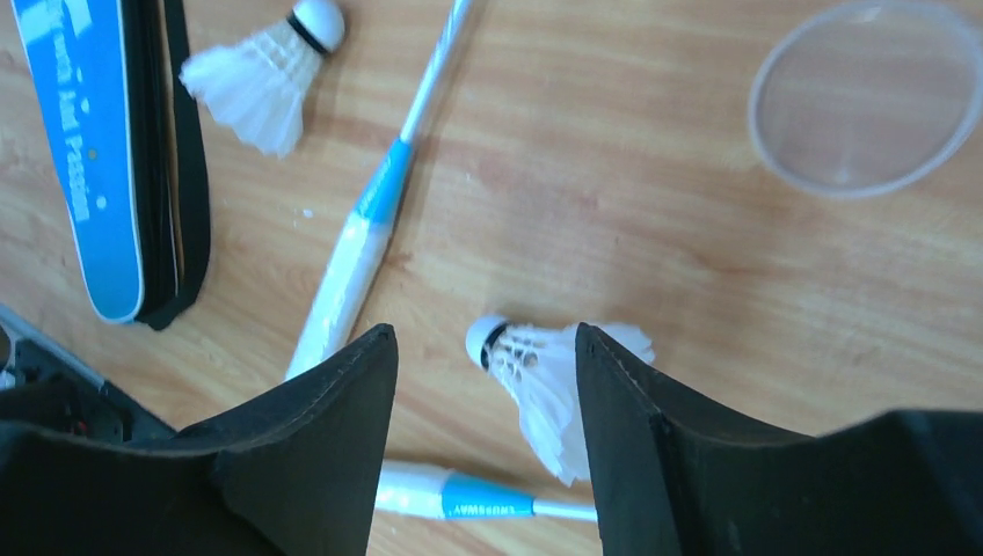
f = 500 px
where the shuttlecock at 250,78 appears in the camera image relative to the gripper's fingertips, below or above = above
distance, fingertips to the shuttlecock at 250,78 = 197 mm
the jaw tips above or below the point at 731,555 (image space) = above
